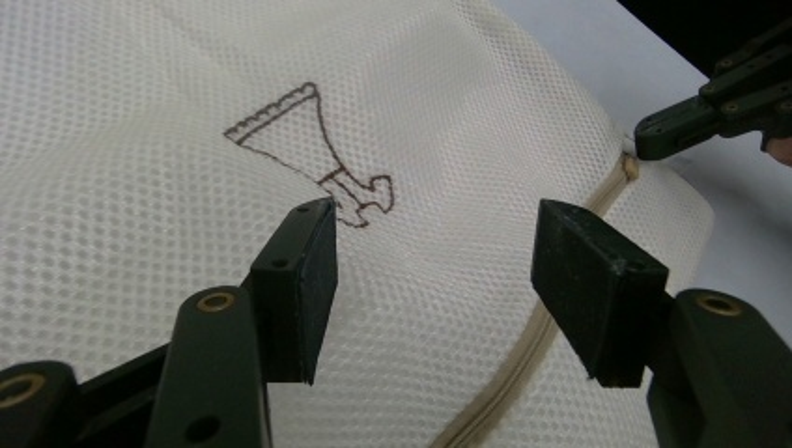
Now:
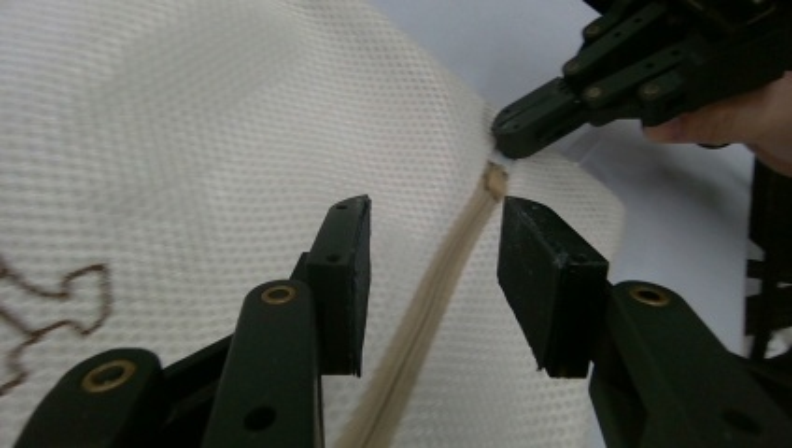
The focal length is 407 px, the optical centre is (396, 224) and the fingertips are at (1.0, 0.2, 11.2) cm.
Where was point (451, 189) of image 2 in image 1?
[591, 171]
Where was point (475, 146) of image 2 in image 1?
[611, 143]
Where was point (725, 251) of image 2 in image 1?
out of view
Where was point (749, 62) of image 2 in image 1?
out of view
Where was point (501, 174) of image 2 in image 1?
[635, 164]
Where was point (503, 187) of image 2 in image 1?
[636, 174]
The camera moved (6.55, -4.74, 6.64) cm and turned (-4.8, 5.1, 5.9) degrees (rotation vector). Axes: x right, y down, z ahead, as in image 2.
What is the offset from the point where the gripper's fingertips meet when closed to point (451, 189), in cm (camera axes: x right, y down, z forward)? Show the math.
Same point in image 1: (591, 171)
Lens distortion: small
Corrected for the turn = (591, 171) rotated by (4.8, -5.1, -5.9) degrees = (543, 121)
Disparity in x = 543 - 451 = 92 px
Pixels from centre = 543 - 396 = 147 px
Depth = (focal length × move right - pixels from centre × move ahead) / disparity = (407 × 6.55 - 147 × 6.64) / 92 = (2665.85 - 976.08) / 92 = 1689.77 / 92 = 18.4 cm
Right of the camera = (x - centre x) × depth / focal length = (451 - 396) × 18.4 / 407 = 2.5 cm
Down from the camera = (y - centre y) × depth / focal length = (189 - 224) × 18.4 / 407 = -1.6 cm
Offset = (right, down, depth) - fingertips = (2.5, -1.6, 18.4) - (1.0, 0.2, 11.2) = (1.5, -1.8, 7.2) cm
Would closing now pinch that exact spot? no
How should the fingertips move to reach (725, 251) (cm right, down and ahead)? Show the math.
Same point in image 1: out of view, so can't triangulate
Depth by eye ≈ 24.4 cm
Right of the camera ≈ 20.0 cm
Down from the camera ≈ 1.6 cm
Offset = (right, down, depth) - fingertips = (20.0, 1.6, 24.4) - (1.0, 0.2, 11.2) = (19.0, 1.4, 13.2) cm
Would closing now pinch that exact spot? no
